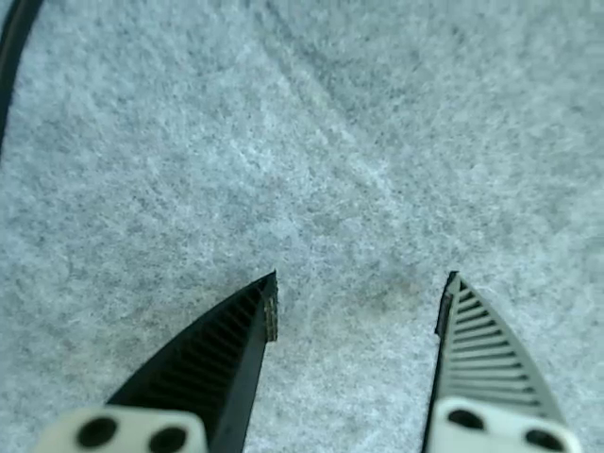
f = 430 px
Input: From the camera's point of view, which is nearer: the point at [381, 428] or the point at [226, 256]?
Output: point at [226, 256]
Input: Need to know if the point at [295, 34] is further from the camera than the point at [506, 315].
Output: no
Input: How big is the depth gap between the point at [108, 328] and the point at [483, 159], in mm? Digits only.
Output: 25
Input: Given 300 millimetres, is the point at [411, 368] nearer the camera than that?
Output: yes
Input: Between the point at [506, 315] and the point at [411, 368], how far is it, in mm? Digits only.
Output: 36
